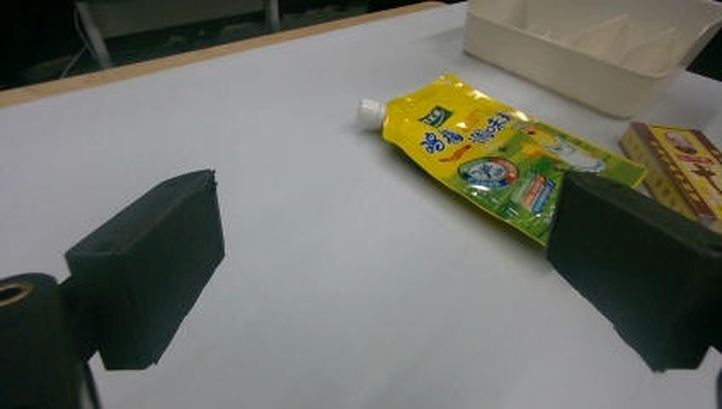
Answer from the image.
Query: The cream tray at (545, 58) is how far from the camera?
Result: 38.5 centimetres
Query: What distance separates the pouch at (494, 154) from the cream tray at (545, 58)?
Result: 17.9 centimetres
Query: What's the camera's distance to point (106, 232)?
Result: 6.4 centimetres
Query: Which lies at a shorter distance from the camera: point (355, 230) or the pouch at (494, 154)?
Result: Point (355, 230)
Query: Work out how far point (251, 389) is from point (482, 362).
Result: 11.0 centimetres
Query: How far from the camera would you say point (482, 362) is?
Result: 18.0 centimetres
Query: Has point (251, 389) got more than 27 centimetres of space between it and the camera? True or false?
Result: False
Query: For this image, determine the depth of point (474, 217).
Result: 25.4 centimetres
